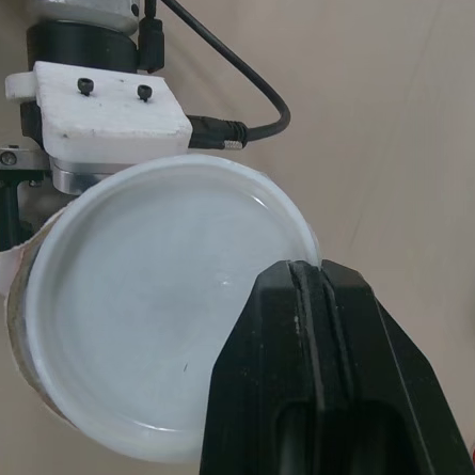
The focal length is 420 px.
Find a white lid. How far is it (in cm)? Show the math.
Location: (147, 266)
Edges: (74, 424), (235, 164)
Size in the image = sqrt((235 - 74)^2 + (424 - 164)^2) = 306 px
True size ≈ 6.7 cm
Depth = focal length * true size / size in the image = 420 * 6.7 / 306 = 9.2 cm
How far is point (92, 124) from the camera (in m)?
0.143
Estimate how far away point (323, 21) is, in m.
0.338
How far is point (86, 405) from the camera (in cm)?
9.2
